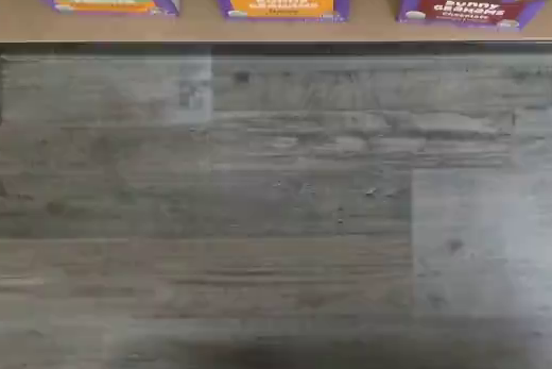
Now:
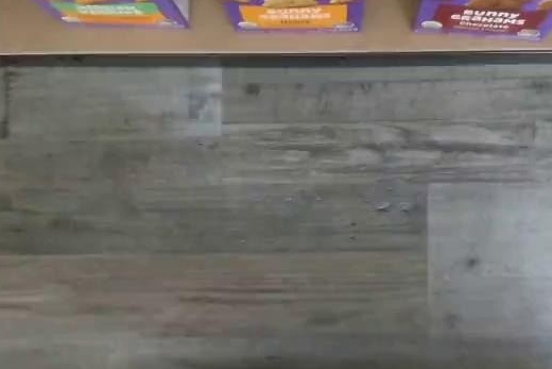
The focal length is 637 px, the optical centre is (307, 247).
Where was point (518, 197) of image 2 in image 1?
[499, 182]
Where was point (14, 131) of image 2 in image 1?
[8, 118]
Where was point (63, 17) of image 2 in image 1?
[56, 5]
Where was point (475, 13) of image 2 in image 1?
[456, 4]
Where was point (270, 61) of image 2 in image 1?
[259, 49]
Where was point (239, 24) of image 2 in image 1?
[229, 13]
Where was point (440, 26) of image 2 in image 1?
[423, 16]
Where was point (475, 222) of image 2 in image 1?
[457, 206]
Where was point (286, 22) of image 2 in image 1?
[274, 12]
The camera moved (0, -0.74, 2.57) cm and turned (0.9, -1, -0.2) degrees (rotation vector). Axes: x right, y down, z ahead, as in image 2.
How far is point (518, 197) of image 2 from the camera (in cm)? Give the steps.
Match in image 1: (499, 182)
Lens distortion: small
Corrected for the turn = (499, 182) rotated by (-0.9, 1, 0.2) degrees = (511, 192)
Parallax in x = 511 − 518 = -7 px, too small to triangulate
Depth by eye ≈ 76.0 cm
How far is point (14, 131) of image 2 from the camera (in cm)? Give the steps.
Match in image 1: (8, 118)
Lens distortion: small
Corrected for the turn = (8, 118) rotated by (-0.9, 1, 0.2) degrees = (23, 128)
Parallax in x = 23 − 14 = 9 px, too small to triangulate
Depth by eye ≈ 78.8 cm
